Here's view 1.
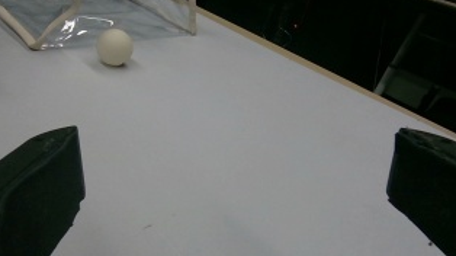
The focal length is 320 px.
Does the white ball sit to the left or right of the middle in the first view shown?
Left.
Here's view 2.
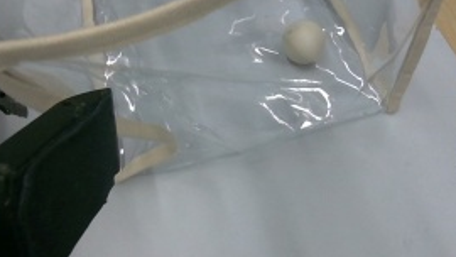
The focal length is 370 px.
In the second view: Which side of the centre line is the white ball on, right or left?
Right.
